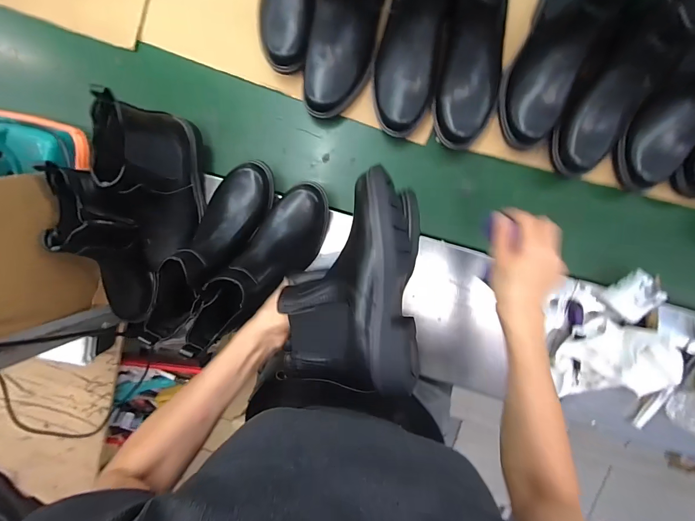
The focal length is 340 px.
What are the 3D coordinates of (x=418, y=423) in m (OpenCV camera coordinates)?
(0.094, 0.216, 0.450)

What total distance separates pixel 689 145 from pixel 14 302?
0.973 metres

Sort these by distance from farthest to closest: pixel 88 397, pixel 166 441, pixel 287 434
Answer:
pixel 88 397 → pixel 166 441 → pixel 287 434

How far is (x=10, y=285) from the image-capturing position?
44.5cm

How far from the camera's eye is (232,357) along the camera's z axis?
15.96 inches

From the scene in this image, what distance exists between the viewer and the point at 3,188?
409 millimetres

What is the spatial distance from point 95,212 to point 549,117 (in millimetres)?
663

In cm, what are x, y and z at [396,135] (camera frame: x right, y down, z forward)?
(8.0, -20.5, 55.6)

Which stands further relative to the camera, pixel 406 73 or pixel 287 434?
pixel 406 73

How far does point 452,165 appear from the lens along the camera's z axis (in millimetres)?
577

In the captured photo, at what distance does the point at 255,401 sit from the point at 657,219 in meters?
0.737

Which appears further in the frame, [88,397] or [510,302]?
[88,397]

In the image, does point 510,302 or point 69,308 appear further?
point 69,308

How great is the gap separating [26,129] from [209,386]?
520mm

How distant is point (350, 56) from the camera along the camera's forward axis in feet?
1.718

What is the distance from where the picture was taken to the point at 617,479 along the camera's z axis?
1414 millimetres

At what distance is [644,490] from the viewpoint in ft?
4.692

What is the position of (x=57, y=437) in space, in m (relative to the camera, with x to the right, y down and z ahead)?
(-0.634, 0.387, 0.744)

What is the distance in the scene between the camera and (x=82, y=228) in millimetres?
454

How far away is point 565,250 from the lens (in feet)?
1.842

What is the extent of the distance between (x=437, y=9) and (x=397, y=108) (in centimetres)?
13.1

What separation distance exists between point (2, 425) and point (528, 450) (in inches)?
42.27

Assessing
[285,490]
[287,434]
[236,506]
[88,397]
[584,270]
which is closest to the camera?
[236,506]
